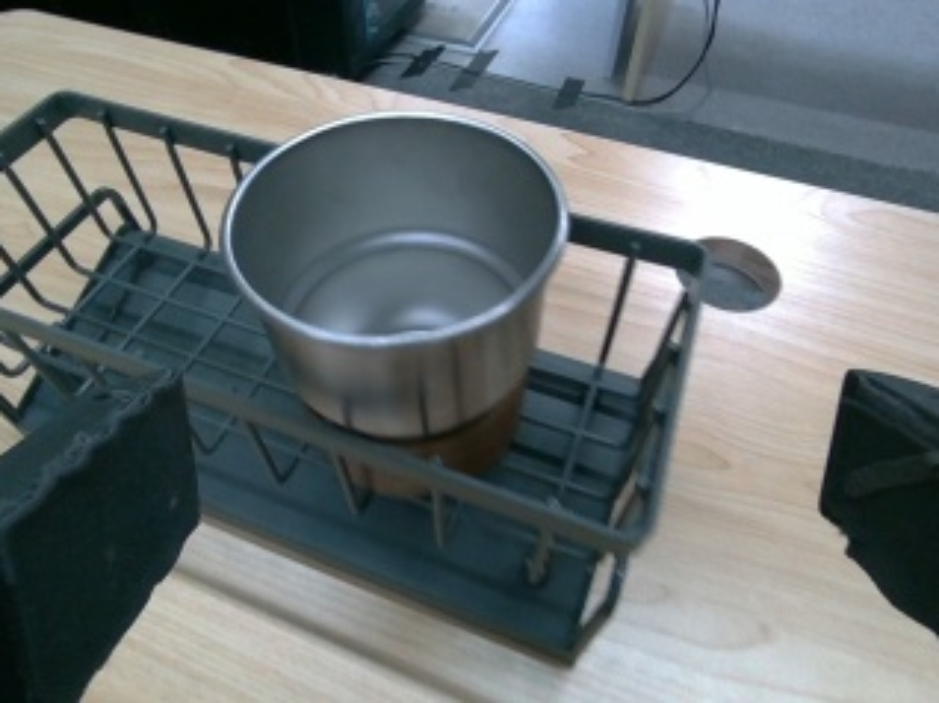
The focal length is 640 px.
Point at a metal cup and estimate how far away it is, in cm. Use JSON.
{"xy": [397, 228], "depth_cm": 19.0}
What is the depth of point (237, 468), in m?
0.23
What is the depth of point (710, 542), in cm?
23.0
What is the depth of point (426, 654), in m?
0.21
